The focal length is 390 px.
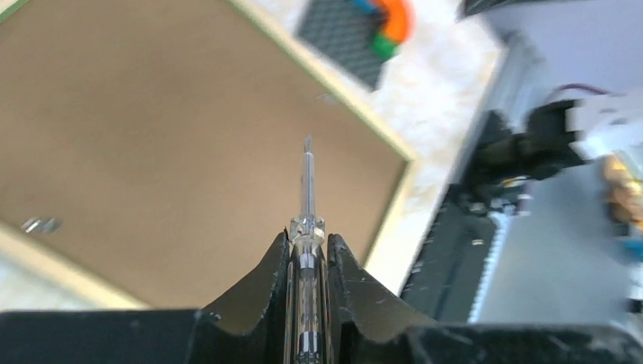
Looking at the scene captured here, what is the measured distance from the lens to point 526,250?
2.068 ft

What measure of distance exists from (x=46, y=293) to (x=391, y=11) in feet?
1.609

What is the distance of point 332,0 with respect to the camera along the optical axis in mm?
518

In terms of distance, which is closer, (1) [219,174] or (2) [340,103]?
(1) [219,174]

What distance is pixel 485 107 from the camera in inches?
25.82

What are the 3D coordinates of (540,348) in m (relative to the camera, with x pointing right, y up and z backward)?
(0.018, -0.014, -0.032)

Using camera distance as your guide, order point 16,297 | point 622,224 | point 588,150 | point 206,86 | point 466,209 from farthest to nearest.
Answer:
point 622,224
point 466,209
point 588,150
point 206,86
point 16,297

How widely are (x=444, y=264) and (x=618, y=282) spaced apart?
19.16 inches

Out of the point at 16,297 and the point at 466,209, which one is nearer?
the point at 16,297

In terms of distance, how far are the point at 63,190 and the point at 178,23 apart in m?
0.197

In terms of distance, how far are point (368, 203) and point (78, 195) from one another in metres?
0.305

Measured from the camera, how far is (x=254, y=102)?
0.418m

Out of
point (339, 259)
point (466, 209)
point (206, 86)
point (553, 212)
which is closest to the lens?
point (339, 259)

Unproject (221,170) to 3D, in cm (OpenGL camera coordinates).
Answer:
(-9.9, 1.1, -38.2)

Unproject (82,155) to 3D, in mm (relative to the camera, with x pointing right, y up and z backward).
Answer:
(-202, 23, -321)

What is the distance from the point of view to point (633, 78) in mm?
734

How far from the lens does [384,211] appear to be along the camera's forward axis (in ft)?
1.596

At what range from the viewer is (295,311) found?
10.6 cm

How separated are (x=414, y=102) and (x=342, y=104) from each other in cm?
13.9

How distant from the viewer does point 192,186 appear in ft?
1.195

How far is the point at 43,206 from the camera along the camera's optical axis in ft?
0.980

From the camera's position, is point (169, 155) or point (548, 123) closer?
point (169, 155)
